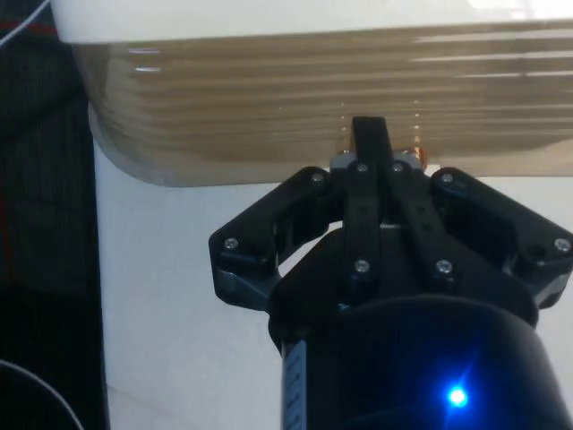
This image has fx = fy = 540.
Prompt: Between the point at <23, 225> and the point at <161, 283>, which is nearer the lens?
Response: the point at <161, 283>

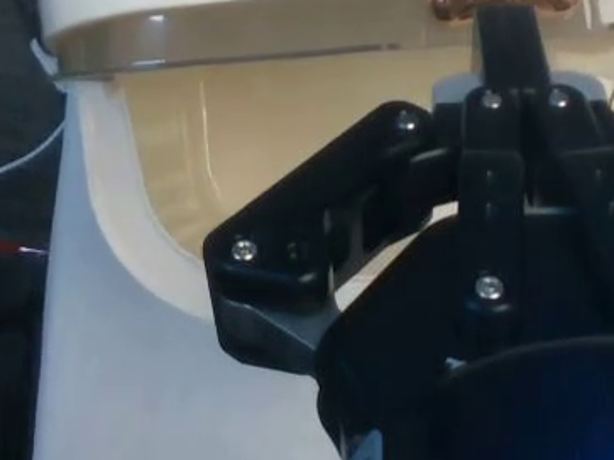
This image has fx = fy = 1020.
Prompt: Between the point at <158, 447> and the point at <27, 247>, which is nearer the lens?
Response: the point at <158, 447>

